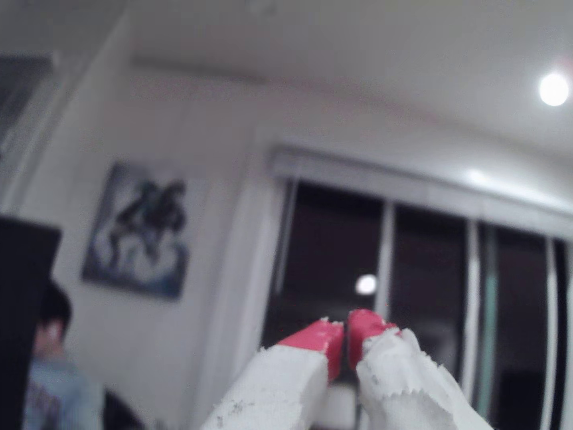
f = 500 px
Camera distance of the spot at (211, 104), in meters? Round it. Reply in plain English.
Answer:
1.3 m from the camera.
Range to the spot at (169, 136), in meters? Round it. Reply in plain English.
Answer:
Depth: 1.2 m.
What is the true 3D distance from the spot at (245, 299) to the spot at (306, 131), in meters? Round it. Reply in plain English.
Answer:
Around 0.5 m.
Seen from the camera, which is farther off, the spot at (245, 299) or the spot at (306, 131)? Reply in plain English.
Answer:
The spot at (306, 131) is further.
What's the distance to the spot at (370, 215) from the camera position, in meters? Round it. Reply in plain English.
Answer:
The spot at (370, 215) sits about 1.2 m away.
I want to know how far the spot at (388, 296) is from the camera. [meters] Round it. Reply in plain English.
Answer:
Approximately 1.2 m.
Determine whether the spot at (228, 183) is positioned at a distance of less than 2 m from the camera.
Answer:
yep
